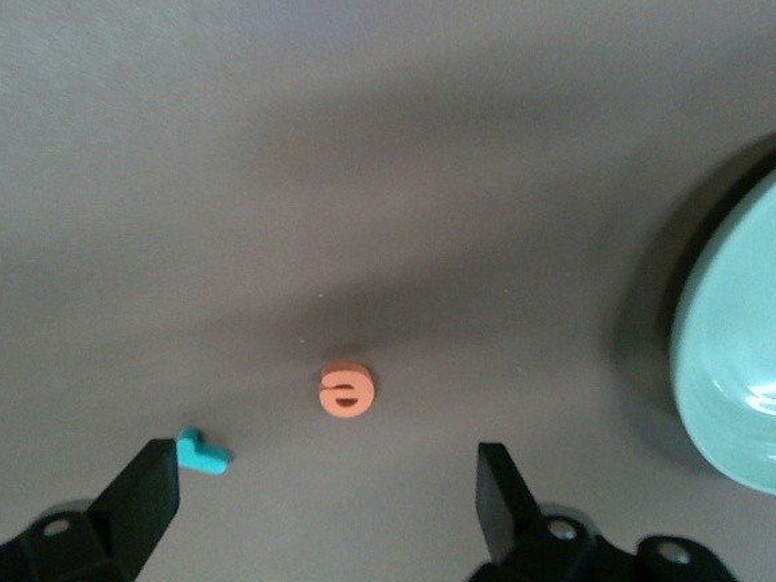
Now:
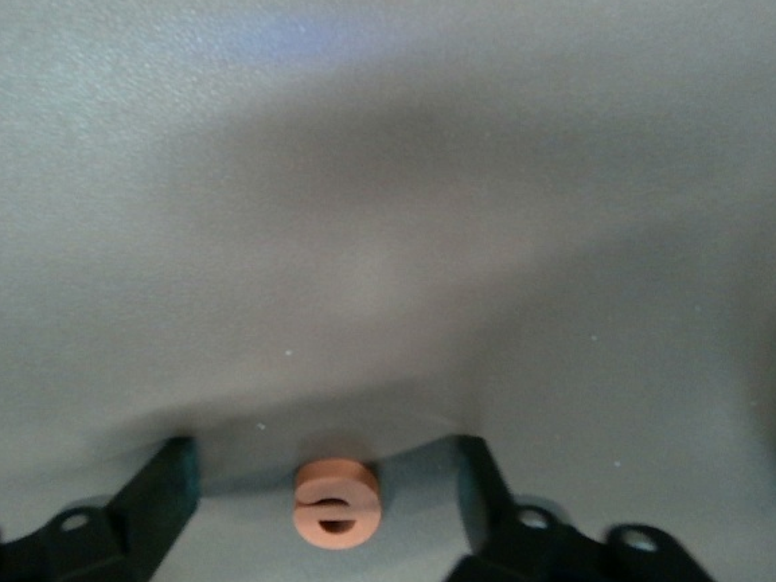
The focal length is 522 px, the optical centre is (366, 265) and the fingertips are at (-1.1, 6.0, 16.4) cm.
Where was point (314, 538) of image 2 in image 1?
[330, 409]
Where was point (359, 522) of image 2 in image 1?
[360, 400]
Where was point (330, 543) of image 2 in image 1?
[340, 413]
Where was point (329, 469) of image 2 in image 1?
[345, 367]
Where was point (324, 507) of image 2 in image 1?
[339, 390]
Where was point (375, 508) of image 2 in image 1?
[371, 392]
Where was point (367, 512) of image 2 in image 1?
[366, 394]
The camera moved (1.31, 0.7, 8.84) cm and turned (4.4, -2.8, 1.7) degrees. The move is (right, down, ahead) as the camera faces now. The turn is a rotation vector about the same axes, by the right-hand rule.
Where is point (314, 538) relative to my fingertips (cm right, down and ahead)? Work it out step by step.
In image 1: (330, 409)
Lens distortion: small
With the camera's turn undone = (330, 409) rotated by (-4.4, 2.8, -1.7) degrees = (360, 453)
Disparity in y = 453 - 538 = -85 px
Pixels from centre = 453 - 265 = 188 px
Depth = (focal length × move down - pixels from centre × move ahead) / disparity = (522 × 0.7 - 188 × 8.84) / (-85) = (365.4 - 1661.92) / (-85) = -1296.52 / (-85) = 15.3 cm
Right of the camera = (x - centre x) × depth / focal length = (314 - 366) × 15.3 / 522 = -1.5 cm
Down from the camera = (y - centre y) × depth / focal length = (538 - 265) × 15.3 / 522 = 8.0 cm
Offset = (right, down, depth) - fingertips = (-1.5, 8.0, 15.3) - (-1.1, 6.0, 16.4) = (-0.4, 2.0, -1.1) cm
Between the fingers? no
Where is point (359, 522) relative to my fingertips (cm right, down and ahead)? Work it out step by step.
In image 1: (360, 400)
Lens distortion: small
With the camera's turn undone = (360, 400) rotated by (-4.4, 2.8, -1.7) degrees = (390, 444)
Disparity in y = 444 - 522 = -78 px
Pixels from centre = 444 - 265 = 179 px
Depth = (focal length × move down - pixels from centre × move ahead) / disparity = (522 × 0.7 - 179 × 8.84) / (-78) = (365.4 - 1582.36) / (-78) = -1216.96 / (-78) = 15.6 cm
Right of the camera = (x - centre x) × depth / focal length = (359 - 366) × 15.6 / 522 = -0.2 cm
Down from the camera = (y - centre y) × depth / focal length = (522 - 265) × 15.6 / 522 = 7.7 cm
Offset = (right, down, depth) - fingertips = (-0.2, 7.7, 15.6) - (-1.1, 6.0, 16.4) = (0.9, 1.7, -0.8) cm
Between the fingers? maybe
